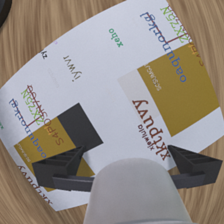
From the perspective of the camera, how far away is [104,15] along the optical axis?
0.456ft

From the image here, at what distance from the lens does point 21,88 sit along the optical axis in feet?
0.53

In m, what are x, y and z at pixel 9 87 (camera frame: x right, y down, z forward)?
(-0.139, -0.033, 0.161)

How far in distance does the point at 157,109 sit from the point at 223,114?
96 mm

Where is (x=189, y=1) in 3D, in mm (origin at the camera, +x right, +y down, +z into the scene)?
(96, -140, 127)

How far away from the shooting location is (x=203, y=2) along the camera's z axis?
0.12m

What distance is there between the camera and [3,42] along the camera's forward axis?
150mm

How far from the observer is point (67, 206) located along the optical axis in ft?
0.63

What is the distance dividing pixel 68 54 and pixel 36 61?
4.2 centimetres

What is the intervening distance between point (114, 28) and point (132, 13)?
2.8 centimetres

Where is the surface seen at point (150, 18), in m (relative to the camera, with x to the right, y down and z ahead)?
(0.042, -0.106, 0.136)

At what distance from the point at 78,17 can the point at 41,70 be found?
0.08 metres

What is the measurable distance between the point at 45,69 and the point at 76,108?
6.0 cm

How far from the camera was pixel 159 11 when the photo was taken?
0.439 feet

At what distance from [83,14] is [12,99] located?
142 mm

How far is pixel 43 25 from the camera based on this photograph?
14.4cm

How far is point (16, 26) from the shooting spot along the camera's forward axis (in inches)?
5.70

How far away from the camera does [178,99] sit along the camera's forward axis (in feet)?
0.50
